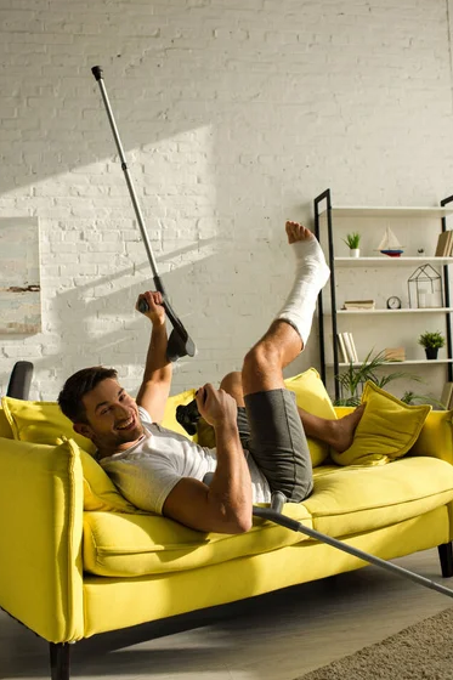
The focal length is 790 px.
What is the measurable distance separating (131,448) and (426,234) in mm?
3962

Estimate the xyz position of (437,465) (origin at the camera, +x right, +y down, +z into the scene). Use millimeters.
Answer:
(789, 469, 2951)

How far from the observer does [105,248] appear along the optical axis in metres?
5.25

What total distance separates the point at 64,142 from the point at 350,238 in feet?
6.58

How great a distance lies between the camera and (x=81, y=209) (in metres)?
5.24

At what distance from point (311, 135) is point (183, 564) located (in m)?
4.06

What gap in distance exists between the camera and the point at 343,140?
18.5ft

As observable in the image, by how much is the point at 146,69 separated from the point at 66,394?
141 inches

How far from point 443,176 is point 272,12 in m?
1.69

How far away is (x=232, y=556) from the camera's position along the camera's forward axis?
2262 mm

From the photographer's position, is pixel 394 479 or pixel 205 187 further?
pixel 205 187

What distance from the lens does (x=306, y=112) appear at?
5.59m

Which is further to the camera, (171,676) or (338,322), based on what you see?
(338,322)

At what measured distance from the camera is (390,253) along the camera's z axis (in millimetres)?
5467

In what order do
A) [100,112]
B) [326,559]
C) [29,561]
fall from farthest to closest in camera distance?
[100,112] → [326,559] → [29,561]

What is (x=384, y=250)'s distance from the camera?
5428 mm

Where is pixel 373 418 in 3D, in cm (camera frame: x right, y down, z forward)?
(59, 32, 318)

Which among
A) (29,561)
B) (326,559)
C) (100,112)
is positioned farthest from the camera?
(100,112)

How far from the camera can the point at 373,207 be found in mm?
5404

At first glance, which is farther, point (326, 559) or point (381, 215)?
point (381, 215)

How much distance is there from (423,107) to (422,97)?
7cm

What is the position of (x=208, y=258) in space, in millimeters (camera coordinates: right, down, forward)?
(-124, -557, 5393)

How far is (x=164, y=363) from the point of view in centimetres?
299
